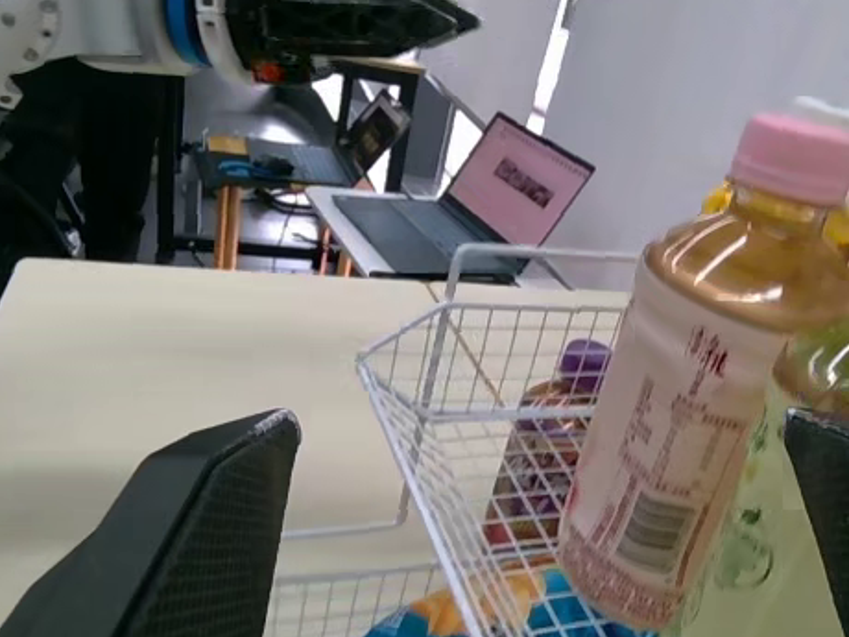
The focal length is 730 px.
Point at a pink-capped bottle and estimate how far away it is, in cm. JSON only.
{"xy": [742, 277], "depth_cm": 18.2}
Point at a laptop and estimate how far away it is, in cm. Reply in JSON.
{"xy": [517, 181], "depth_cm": 129.4}
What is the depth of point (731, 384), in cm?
18.4
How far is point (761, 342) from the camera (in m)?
0.178
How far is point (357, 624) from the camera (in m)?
0.407
